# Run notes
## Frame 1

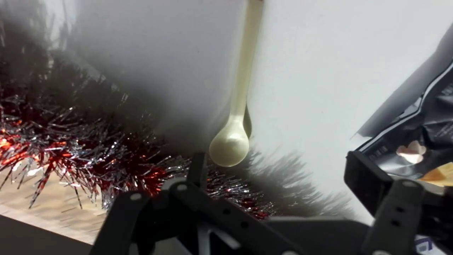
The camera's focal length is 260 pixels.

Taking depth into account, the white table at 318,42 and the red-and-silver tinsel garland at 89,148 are 17cm apart.
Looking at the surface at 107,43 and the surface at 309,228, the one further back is the surface at 107,43.
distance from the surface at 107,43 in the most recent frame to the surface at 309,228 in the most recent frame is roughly 15cm
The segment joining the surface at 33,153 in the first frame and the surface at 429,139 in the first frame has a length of 28cm.
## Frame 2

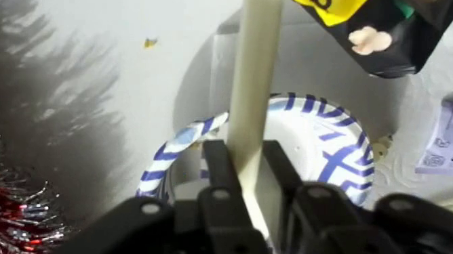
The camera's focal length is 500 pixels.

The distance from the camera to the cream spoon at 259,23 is 14cm.
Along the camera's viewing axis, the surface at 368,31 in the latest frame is 24cm out.
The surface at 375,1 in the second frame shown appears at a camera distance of 23cm.
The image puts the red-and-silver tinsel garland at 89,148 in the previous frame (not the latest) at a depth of 18cm.
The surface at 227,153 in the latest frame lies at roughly 16cm from the camera.
